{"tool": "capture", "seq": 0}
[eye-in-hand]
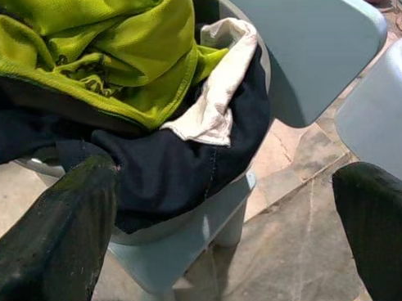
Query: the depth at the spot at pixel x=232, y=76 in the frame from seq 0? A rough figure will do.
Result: About 30 cm.
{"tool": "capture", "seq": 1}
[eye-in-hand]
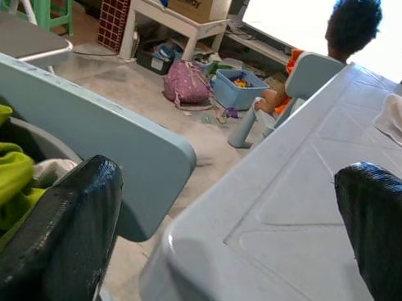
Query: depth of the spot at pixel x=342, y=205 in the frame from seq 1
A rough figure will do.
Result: I'd say 10 cm.
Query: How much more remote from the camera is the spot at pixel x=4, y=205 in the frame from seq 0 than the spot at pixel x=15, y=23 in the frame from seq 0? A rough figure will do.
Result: 60 cm farther.
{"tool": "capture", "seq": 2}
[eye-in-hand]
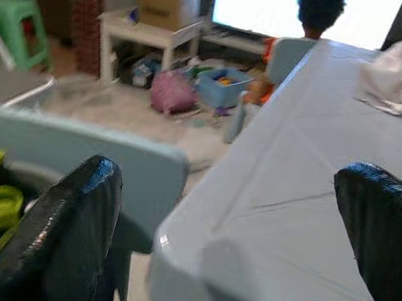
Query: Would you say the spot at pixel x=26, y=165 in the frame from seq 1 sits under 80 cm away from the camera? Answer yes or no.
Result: Yes.
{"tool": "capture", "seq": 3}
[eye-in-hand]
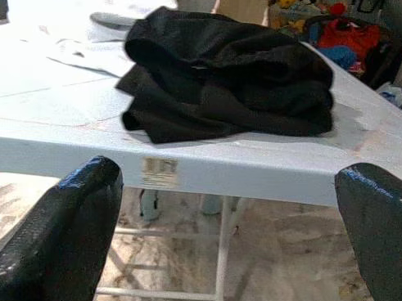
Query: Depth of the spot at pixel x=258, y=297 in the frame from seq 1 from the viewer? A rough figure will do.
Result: I'd estimate 14 cm.
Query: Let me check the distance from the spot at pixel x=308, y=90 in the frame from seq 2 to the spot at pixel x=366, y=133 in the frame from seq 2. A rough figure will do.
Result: About 10 cm apart.
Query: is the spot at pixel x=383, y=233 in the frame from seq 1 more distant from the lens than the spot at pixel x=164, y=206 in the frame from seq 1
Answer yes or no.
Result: No.
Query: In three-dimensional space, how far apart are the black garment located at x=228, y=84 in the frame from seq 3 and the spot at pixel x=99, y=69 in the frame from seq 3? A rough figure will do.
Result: 24 cm or so.
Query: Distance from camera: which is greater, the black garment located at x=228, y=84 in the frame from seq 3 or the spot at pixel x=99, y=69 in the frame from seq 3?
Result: That would be the spot at pixel x=99, y=69 in the frame from seq 3.
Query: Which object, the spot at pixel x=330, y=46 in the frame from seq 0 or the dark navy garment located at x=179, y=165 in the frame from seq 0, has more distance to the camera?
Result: I think the spot at pixel x=330, y=46 in the frame from seq 0.
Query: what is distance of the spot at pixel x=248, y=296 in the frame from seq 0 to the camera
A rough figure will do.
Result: Approximately 81 cm.
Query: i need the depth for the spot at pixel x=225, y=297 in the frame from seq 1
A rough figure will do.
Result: Roughly 14 cm.
